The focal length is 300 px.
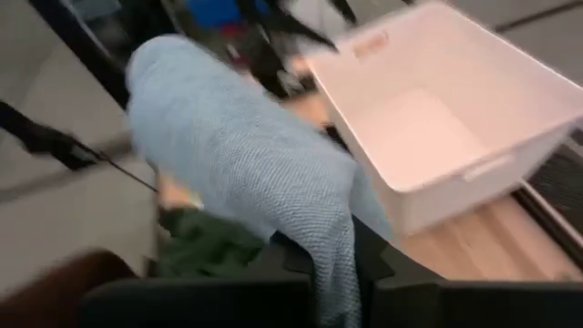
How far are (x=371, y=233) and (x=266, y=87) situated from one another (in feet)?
2.62

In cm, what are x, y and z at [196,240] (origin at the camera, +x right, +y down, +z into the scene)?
(-17.4, 13.3, 52.7)

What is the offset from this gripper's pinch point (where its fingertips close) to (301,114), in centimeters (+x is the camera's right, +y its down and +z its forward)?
(1.5, -16.3, 71.3)

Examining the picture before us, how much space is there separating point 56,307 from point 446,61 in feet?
3.75

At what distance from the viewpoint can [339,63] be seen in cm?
61.7

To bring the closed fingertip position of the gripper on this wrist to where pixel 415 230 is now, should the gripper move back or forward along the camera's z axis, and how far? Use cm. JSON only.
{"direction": "forward", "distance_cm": 43.3}

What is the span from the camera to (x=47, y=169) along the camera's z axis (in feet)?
6.81

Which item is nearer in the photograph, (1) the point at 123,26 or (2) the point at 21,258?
(2) the point at 21,258

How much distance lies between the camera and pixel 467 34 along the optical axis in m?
0.54

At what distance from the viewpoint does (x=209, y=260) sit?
51.1 centimetres

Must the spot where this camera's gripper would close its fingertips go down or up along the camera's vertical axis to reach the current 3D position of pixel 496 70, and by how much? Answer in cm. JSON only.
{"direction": "up", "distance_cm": 18.6}

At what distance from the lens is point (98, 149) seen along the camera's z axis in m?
0.90

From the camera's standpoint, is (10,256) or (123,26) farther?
(123,26)

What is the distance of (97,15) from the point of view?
2.30m

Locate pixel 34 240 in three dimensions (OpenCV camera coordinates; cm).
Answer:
(-152.7, 44.1, 171.3)

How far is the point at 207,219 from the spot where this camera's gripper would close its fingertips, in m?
0.47

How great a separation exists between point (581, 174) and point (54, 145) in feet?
4.03

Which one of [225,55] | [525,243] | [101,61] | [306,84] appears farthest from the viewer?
[225,55]

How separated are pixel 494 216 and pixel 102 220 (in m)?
1.90

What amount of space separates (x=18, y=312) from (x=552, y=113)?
3.994ft

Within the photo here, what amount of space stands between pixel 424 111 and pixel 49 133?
0.98 meters

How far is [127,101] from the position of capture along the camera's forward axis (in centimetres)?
74.4

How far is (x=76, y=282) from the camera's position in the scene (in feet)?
2.58

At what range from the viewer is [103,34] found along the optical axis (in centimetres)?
243.6

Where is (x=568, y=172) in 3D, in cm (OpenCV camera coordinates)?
(53.7, 1.2, 56.5)

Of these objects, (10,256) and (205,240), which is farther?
(10,256)

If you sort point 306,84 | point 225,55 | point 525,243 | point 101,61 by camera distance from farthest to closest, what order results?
1. point 225,55
2. point 306,84
3. point 101,61
4. point 525,243
